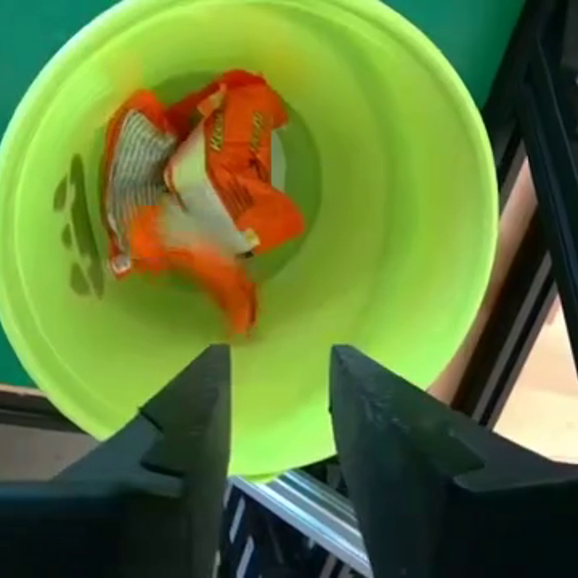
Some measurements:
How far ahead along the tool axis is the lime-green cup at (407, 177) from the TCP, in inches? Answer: around 3.5 inches
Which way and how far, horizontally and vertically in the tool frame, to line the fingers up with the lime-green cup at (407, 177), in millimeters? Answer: right 47 millimeters; up 27 millimeters
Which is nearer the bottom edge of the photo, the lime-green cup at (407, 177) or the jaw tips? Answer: the jaw tips
